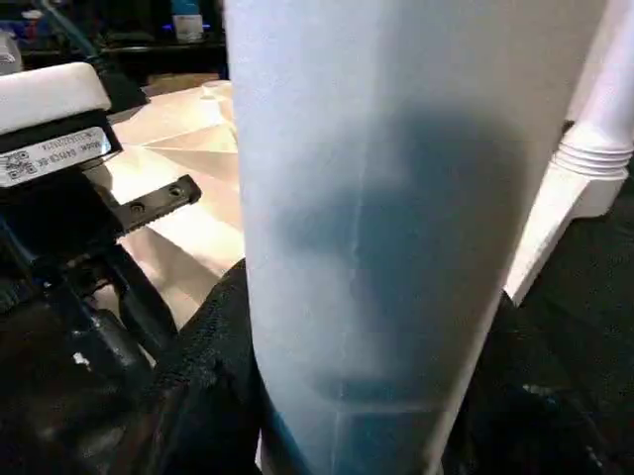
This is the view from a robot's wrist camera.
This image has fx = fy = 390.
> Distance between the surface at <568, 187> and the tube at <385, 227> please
33 cm
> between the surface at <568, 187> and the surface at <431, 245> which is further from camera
the surface at <568, 187>
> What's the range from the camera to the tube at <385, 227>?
5 cm
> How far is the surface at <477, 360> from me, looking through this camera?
7 cm
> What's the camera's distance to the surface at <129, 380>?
17 cm
